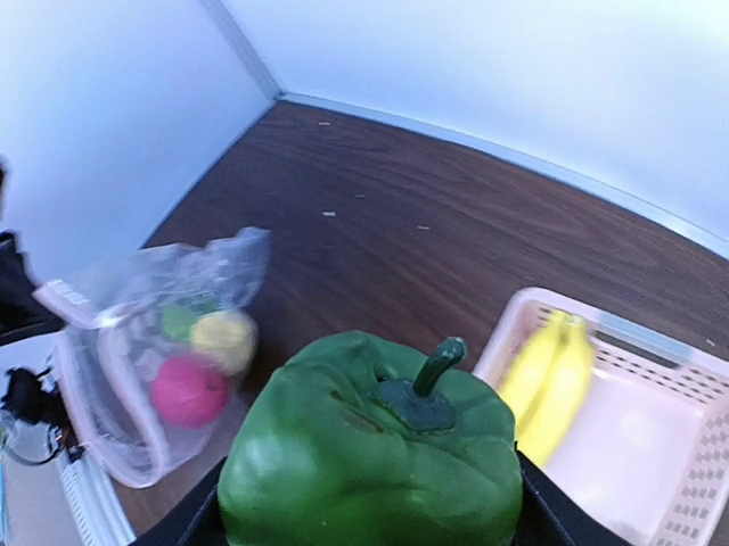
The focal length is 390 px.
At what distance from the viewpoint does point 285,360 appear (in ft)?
1.36

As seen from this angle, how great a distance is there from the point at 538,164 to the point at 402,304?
23.6cm

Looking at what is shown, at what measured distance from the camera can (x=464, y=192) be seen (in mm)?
439

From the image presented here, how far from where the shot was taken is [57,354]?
0.700 feet

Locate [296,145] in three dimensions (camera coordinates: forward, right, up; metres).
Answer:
(0.605, -0.120, 0.206)

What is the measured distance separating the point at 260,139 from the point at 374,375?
65.9 centimetres

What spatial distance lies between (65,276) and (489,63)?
32.02 inches

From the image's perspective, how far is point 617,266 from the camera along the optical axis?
1.083 feet

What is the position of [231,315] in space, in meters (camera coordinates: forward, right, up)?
(0.397, -0.149, -0.048)

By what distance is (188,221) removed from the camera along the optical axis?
0.61 meters

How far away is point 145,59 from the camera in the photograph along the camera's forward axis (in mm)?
570

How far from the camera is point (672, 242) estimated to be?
0.32m

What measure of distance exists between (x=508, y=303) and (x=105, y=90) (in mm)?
740

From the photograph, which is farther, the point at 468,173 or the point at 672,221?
the point at 468,173

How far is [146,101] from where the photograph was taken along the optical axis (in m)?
0.61

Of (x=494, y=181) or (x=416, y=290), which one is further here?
(x=494, y=181)

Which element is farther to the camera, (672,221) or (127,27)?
(127,27)
